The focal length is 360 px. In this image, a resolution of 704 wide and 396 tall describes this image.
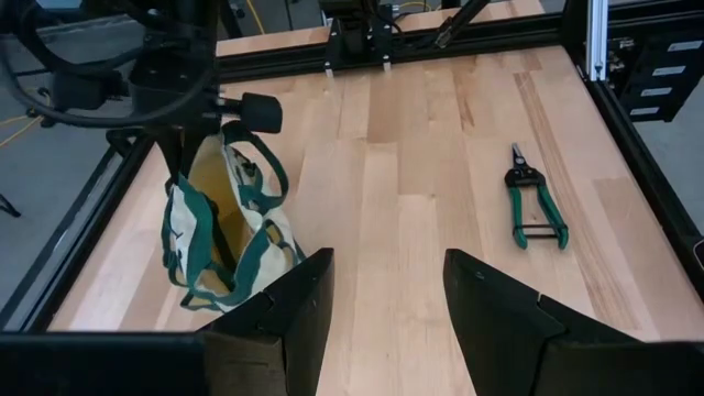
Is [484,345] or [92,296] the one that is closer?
[484,345]

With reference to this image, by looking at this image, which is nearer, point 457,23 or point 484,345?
point 484,345

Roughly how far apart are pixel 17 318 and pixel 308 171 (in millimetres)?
401

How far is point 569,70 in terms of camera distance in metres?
0.569

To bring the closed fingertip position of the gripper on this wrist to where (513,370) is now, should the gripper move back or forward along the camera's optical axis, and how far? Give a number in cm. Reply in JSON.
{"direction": "back", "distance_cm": 4.1}

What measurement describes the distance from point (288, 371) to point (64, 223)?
2.267 m

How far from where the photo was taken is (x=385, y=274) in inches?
15.97

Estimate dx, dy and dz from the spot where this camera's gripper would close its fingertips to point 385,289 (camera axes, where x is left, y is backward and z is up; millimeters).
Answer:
(-24, -285, -79)

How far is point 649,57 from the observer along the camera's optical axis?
61.4cm

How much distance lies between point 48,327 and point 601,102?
2.623 feet

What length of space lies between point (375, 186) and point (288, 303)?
1.385ft

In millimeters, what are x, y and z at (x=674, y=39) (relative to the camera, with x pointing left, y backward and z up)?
(-532, -587, 270)

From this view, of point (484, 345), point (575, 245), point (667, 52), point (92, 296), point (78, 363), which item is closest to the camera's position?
point (78, 363)

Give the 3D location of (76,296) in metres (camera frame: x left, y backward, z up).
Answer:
(0.362, -0.457, -0.124)

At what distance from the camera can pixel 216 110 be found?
0.282m

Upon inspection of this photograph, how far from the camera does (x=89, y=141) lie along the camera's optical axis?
87.27 inches

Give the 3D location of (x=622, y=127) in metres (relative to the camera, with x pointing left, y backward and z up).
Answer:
(-0.360, -0.475, 0.100)

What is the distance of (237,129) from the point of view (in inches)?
12.93

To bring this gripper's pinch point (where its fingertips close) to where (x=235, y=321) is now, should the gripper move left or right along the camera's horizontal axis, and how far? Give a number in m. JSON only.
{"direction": "left", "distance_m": 0.031}

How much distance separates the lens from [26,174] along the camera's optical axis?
83.15 inches

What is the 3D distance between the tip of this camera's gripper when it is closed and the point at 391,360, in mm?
278

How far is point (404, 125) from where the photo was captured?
55.2cm

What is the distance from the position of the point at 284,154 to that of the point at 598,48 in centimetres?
51.8

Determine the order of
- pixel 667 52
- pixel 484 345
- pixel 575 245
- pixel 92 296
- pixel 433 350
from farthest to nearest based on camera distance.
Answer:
pixel 667 52, pixel 92 296, pixel 575 245, pixel 433 350, pixel 484 345

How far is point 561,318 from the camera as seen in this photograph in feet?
0.212

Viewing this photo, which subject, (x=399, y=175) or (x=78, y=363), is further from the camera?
(x=399, y=175)

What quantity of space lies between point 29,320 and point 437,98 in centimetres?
63.2
